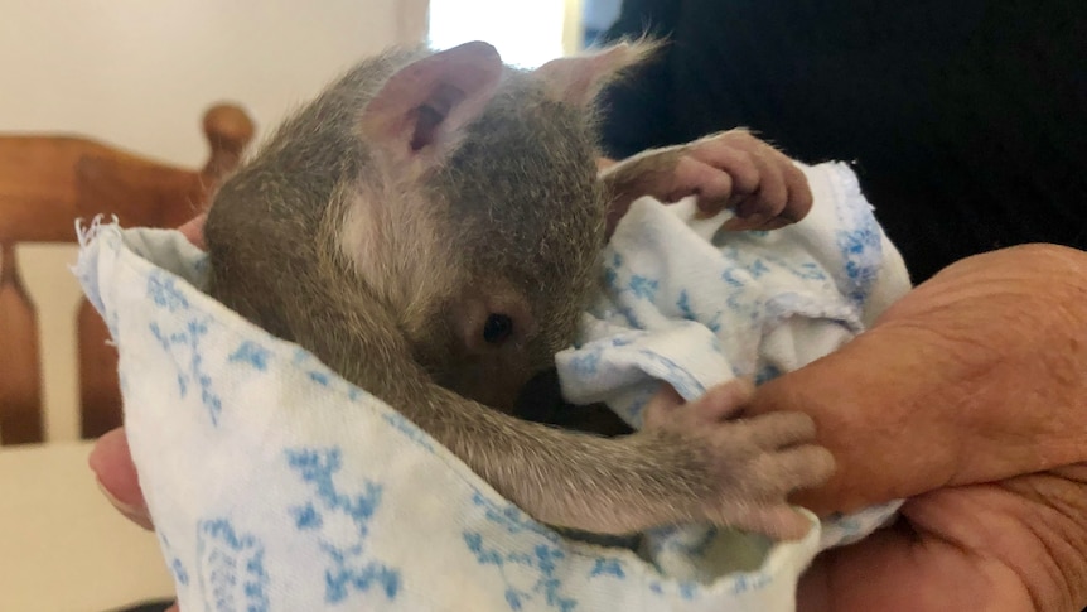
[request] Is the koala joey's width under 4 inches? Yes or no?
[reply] Yes
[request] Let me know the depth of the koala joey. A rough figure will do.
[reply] 8 inches
